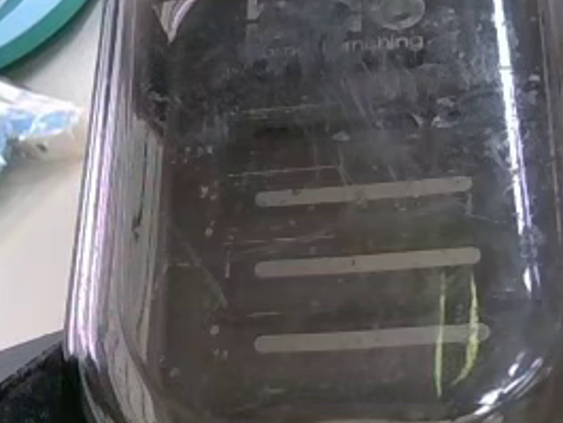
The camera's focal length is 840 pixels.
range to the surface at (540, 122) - 9 cm
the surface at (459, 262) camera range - 9 cm
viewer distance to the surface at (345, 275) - 9 cm
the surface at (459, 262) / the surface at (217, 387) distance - 3 cm
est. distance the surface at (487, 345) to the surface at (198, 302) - 3 cm
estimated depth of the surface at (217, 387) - 9 cm
